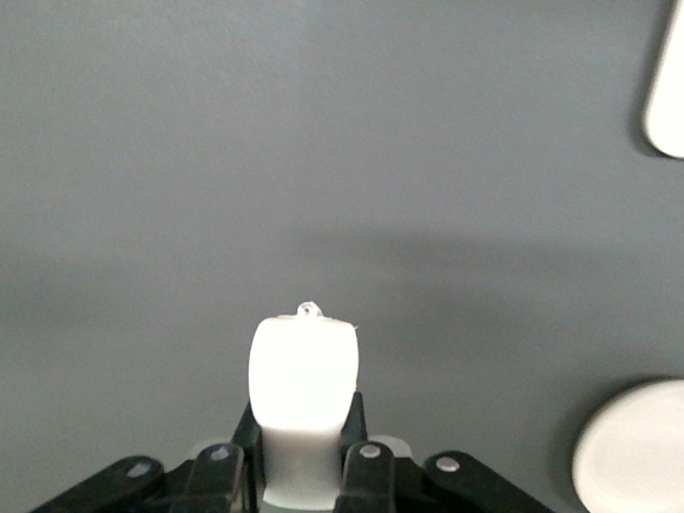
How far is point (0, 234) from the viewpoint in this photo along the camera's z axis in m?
0.420

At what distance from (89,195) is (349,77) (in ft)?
0.844

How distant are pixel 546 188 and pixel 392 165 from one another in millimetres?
146

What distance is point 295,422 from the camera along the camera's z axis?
13.4 centimetres

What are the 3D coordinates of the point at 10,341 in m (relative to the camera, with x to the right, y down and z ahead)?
(-0.335, 0.086, 0.451)

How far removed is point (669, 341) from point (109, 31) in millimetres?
608

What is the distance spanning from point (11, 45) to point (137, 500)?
1.390 ft

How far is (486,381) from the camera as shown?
48.2cm

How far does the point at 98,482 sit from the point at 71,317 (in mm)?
400

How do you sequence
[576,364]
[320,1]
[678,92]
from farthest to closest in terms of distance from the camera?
[576,364], [678,92], [320,1]

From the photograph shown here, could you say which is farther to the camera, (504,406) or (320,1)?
(504,406)

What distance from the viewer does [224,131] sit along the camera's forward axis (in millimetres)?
401

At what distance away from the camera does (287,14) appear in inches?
14.83

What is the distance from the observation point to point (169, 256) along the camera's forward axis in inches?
17.00

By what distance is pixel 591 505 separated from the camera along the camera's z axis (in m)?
0.500

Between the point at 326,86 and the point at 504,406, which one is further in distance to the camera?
the point at 504,406

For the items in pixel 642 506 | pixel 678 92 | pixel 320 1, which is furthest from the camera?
pixel 642 506

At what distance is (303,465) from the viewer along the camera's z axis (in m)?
0.137

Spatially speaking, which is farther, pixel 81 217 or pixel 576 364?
pixel 576 364

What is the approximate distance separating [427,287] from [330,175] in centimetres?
14.4

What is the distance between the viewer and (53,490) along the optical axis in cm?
50.4

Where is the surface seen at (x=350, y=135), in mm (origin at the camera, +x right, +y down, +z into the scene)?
(8, -107, 406)

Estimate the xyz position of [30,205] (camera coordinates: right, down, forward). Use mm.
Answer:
(-286, -47, 413)
